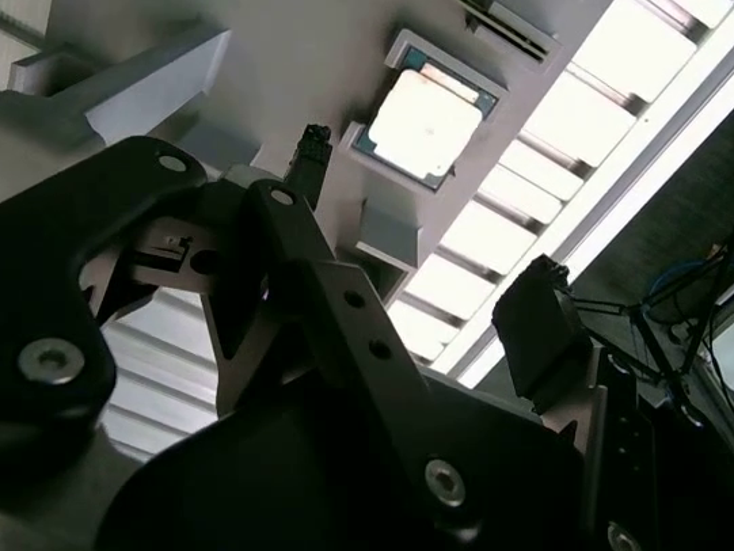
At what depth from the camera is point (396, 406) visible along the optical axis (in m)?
0.071

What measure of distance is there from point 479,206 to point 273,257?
0.215 metres

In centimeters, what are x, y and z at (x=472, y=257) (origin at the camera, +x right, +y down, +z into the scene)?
(6.2, -1.1, 31.2)

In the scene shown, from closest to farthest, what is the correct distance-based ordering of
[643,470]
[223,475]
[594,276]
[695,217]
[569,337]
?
[223,475], [643,470], [569,337], [695,217], [594,276]

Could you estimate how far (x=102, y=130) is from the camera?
0.158 metres

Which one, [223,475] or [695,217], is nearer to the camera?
[223,475]

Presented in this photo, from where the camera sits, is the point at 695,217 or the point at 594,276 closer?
the point at 695,217

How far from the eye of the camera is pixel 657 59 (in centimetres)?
24.2

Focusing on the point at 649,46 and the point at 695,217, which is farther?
the point at 695,217

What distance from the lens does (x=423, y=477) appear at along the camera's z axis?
63 millimetres

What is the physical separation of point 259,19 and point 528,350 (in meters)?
0.194

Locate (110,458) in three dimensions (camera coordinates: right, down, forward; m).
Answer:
(-0.029, 0.021, 0.063)

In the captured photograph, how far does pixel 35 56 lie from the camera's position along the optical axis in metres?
0.233

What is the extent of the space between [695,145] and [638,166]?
0.094ft

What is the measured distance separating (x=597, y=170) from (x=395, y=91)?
0.385 feet

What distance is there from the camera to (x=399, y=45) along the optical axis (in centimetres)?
23.0

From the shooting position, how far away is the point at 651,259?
4.173 ft

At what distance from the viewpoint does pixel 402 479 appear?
0.063m

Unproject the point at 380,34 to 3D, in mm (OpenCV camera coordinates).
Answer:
(6, -109, 240)

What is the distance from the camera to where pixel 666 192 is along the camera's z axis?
116.8 cm

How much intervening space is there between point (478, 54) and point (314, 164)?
14.4cm

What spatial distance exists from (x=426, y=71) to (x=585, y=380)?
0.168m

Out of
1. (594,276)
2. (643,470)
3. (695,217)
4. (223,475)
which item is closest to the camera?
(223,475)
